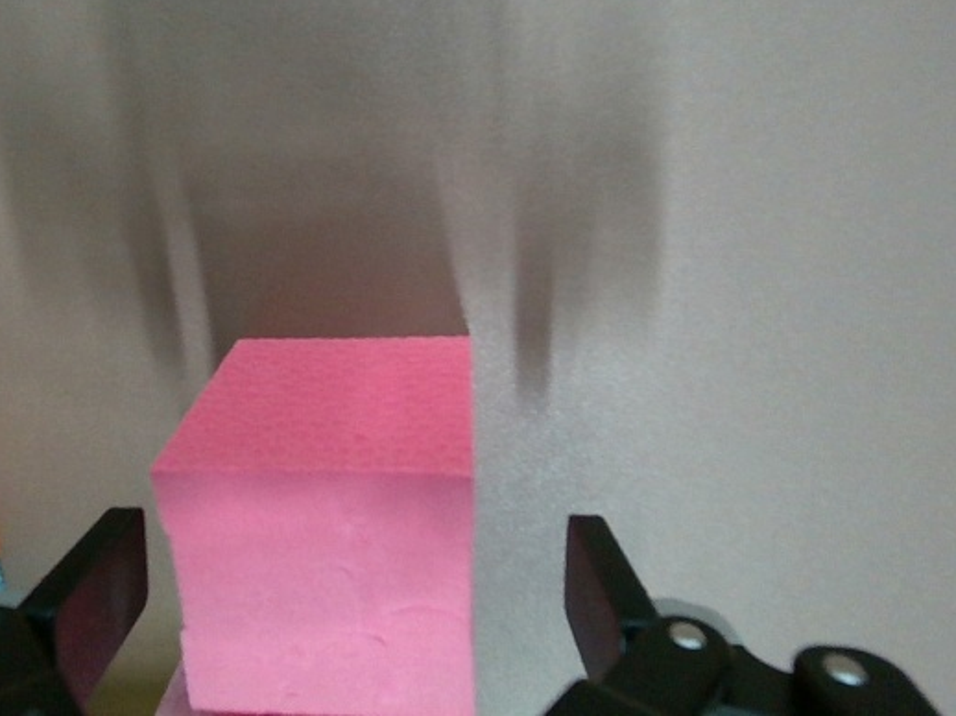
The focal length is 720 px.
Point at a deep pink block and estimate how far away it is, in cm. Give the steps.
Position in the image: (312, 477)
Endpoints: (167, 528), (471, 525)
Span in the image = √((471 − 167)² + (528 − 525)²) = 304 px
Actual span ≈ 5.6 cm
Depth = focal length × actual span / span in the image = 720 × 5.6 / 304 = 13.3 cm
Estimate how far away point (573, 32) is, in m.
0.156
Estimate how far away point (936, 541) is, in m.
0.188
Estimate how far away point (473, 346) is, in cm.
18.1
